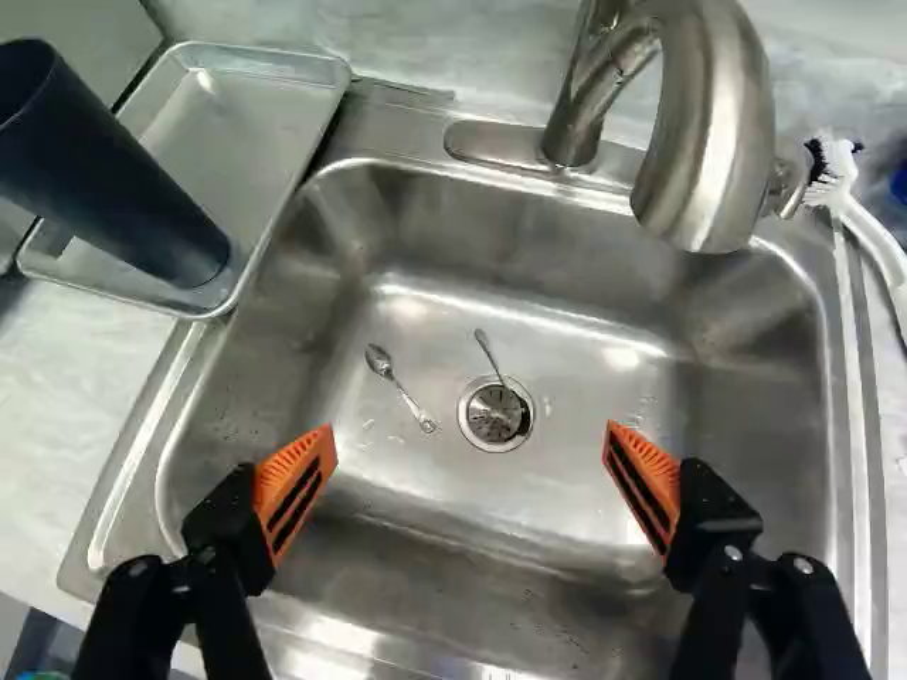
Input: With only the camera's flash as light, would the drain at (496, 414) receive less flash light than the faucet at (710, 173)?
Output: yes
Input: Seen through the back of a slide of this image, which side holds the tray at (231, 119), left or right?
Output: right
Input: With zero at the image's left edge, would a horizontal ruler reading at the drain at (496, 414) exceed one at the faucet at (710, 173)?
Output: no
Input: If a robot sorting these two by position mixed up its rule and ordered them right-to-left instead of left-to-right, which comes first, the faucet at (710, 173) or the dark cup at (121, 211)?
Output: the faucet
Input: Which way, left or right in the image, would the drain at (496, 414) be shoved if the dark cup at (121, 211) were pushed straight into it?
Output: right
Input: Compared with panning right, does panning the camera left carry less or more chance of the tray at (231, 119) blocking the middle of the view?
Output: more
